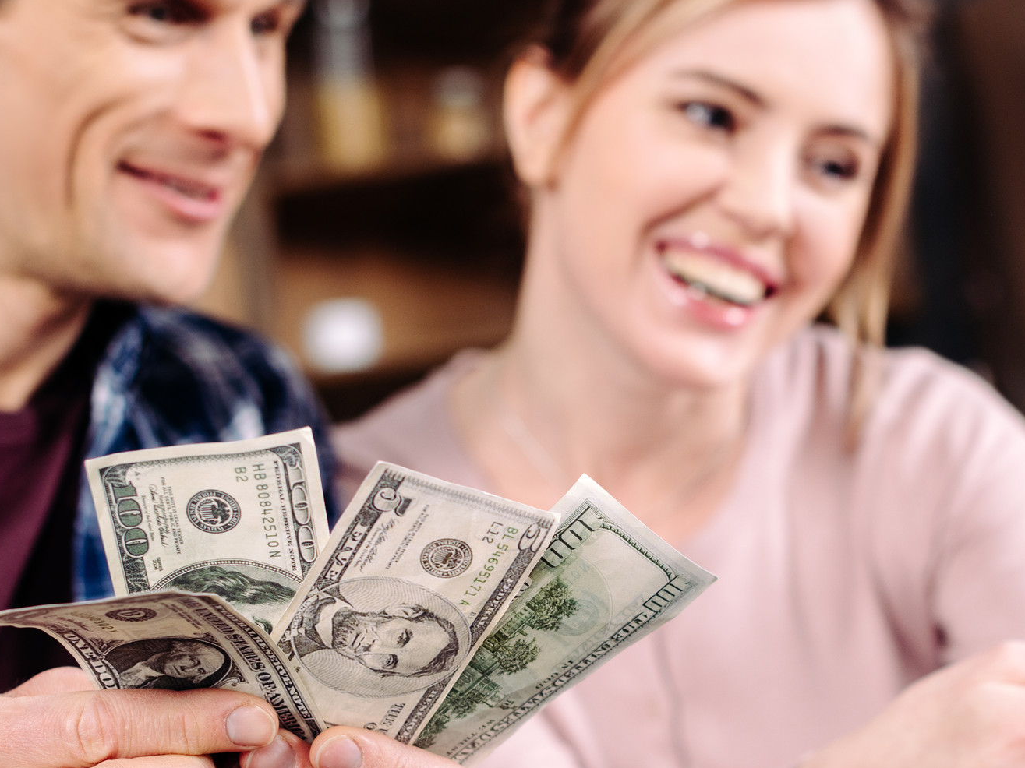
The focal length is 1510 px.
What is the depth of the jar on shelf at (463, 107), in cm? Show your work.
Edges: (454, 66), (463, 161)
Physical size ≈ 20.3 cm
Apparent size = sqrt((463 - 454)^2 + (161 - 66)^2) = 95 px
Depth = focal length * physical size / apparent size = 1510 * 20.3 / 95 = 322.7 cm
